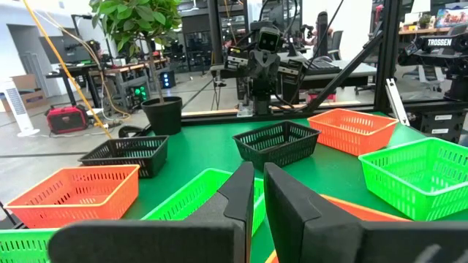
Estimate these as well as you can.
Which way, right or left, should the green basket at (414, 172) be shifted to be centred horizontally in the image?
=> left
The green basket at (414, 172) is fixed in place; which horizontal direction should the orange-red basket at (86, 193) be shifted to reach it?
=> right
